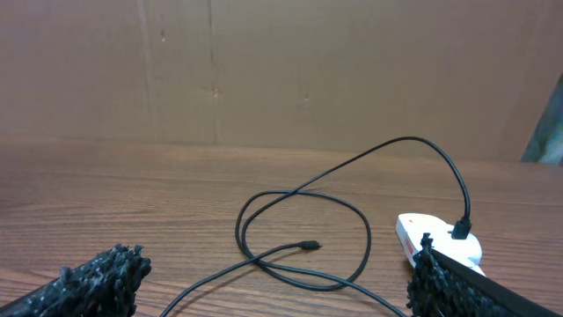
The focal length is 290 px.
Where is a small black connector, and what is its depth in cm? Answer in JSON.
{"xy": [462, 227], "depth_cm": 29.0}
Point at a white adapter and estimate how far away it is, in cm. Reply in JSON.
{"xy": [415, 224], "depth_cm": 36.0}
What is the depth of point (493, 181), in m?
0.526
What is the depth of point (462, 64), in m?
0.545
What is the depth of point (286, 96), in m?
0.597
